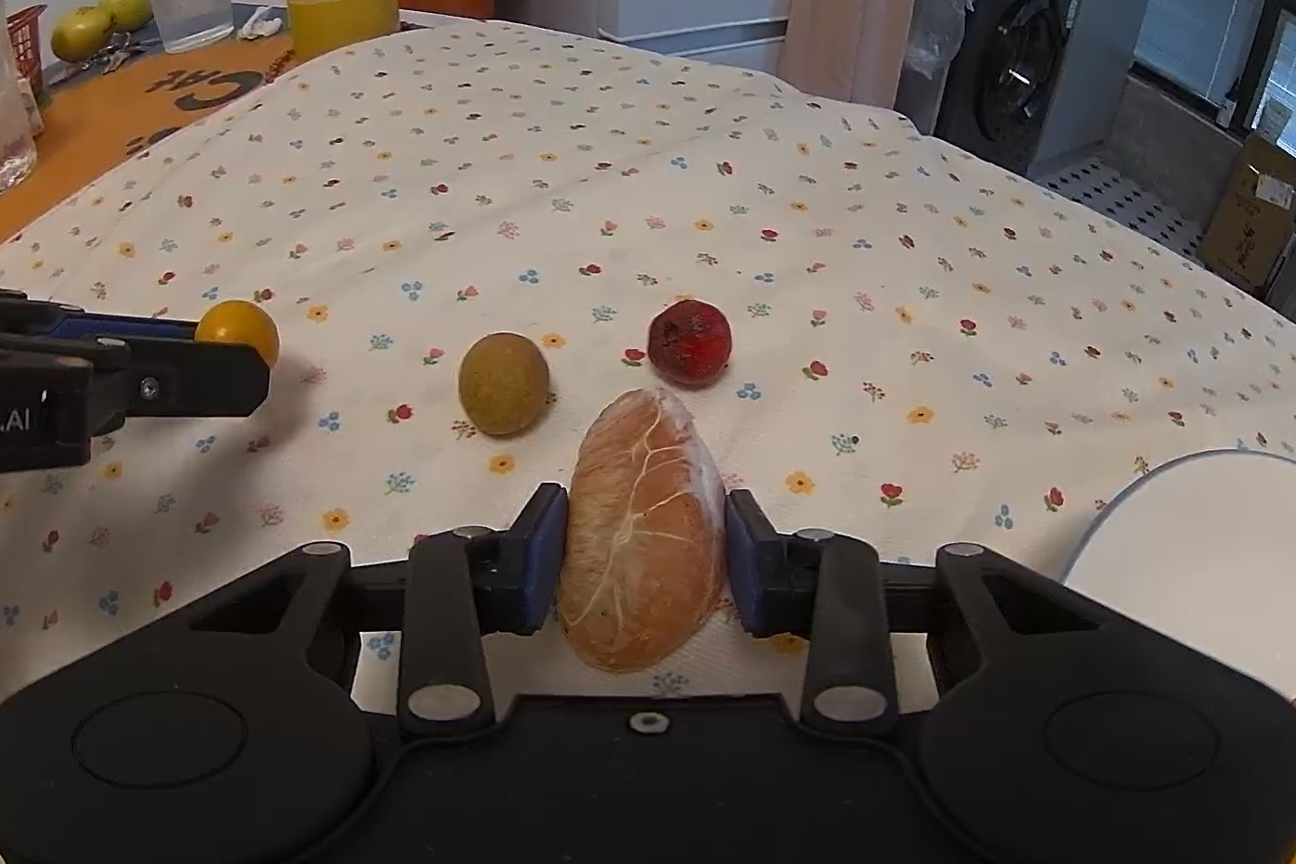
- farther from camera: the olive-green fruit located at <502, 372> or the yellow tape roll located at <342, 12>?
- The yellow tape roll.
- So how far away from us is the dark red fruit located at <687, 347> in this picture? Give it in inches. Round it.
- ~8 inches.
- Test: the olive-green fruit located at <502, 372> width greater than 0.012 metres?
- Yes.
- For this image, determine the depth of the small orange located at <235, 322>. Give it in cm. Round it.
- ~16 centimetres.
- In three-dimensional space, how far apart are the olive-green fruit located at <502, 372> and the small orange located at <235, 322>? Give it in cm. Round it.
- ~7 centimetres.
